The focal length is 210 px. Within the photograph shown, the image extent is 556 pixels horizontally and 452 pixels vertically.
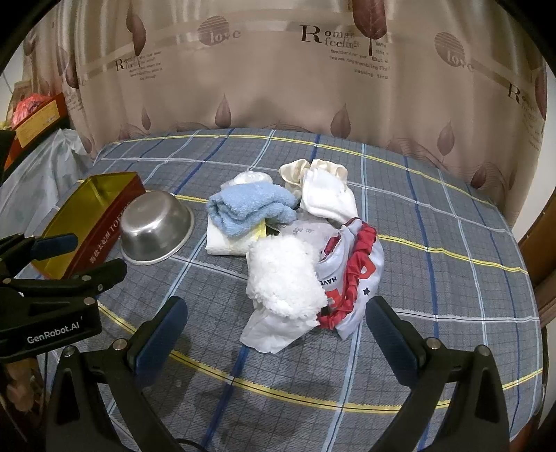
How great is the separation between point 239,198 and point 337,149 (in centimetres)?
28.9

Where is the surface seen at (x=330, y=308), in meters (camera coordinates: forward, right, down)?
(0.171, 0.045, 0.061)

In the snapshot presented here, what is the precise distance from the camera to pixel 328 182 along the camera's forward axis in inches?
10.25

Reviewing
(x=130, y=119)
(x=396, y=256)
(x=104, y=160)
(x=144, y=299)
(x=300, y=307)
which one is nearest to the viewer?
(x=300, y=307)

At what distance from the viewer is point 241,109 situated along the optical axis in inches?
17.12

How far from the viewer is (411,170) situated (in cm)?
38.3

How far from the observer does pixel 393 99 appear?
330 millimetres

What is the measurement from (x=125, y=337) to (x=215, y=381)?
0.377ft

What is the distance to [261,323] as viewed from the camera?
0.509ft

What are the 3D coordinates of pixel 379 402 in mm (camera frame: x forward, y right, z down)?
(138, 96, 157)

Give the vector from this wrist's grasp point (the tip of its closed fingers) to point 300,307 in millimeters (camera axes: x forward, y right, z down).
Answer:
(17, 15, 14)

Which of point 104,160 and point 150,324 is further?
point 104,160

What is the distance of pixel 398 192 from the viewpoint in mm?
338

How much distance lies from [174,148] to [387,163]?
486 millimetres

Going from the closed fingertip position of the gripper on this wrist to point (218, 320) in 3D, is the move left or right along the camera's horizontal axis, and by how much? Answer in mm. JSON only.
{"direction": "left", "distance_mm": 60}

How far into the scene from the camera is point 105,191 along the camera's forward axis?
34.6 centimetres

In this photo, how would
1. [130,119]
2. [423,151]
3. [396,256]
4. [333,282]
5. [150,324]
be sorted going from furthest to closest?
[130,119]
[423,151]
[396,256]
[333,282]
[150,324]

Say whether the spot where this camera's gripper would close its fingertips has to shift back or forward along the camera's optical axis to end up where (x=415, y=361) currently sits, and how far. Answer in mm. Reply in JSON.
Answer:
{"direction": "back", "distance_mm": 73}

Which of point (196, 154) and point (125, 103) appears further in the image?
point (125, 103)

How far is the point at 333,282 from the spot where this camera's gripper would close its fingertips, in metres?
0.058

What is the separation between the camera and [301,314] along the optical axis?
0.476 ft

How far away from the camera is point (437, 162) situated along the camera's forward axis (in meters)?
0.398

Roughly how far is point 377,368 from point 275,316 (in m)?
0.123

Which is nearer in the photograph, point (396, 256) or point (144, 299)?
point (144, 299)

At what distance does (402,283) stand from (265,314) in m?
0.178

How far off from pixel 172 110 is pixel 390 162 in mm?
565

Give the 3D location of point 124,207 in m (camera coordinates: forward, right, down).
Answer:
(0.279, -0.245, -0.046)
